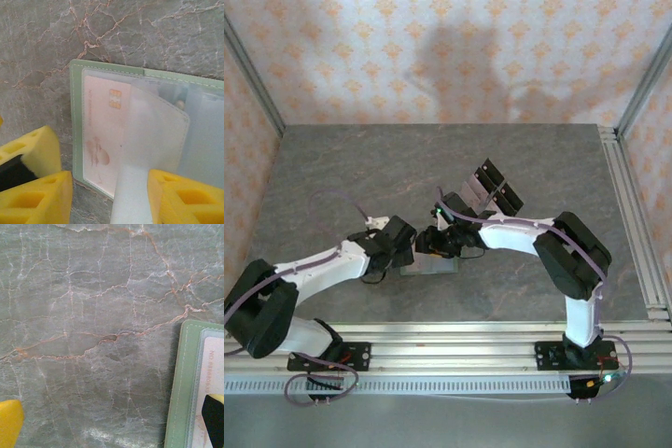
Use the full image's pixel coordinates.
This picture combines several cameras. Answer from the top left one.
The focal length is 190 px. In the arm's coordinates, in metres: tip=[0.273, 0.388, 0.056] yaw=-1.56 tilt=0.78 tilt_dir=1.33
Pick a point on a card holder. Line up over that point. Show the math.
Card holder: pixel (76, 119)
Where the gripper would land: (137, 159)
Gap right in the image ≈ -0.057 m
Gap up in the image ≈ 0.012 m
Image right, in the arm's axes = (cos(yaw), sin(yaw)) = (cos(-1.56), sin(-1.56)) = (0.011, -1.000)
Image up, in the arm's axes = (-sin(yaw), cos(yaw)) = (1.000, 0.011)
Move = gap right × image right + gap up × image up = -0.057 × (0.011, -1.000) + 0.012 × (1.000, 0.011) = (0.011, 0.057) m
Goal = tip + move = (0.273, 0.388) + (0.011, 0.057) = (0.284, 0.445) m
Length of the move = √(0.011² + 0.057²) = 0.058 m
Already lined up (within 0.02 m)? 0.058 ≥ 0.02, so no
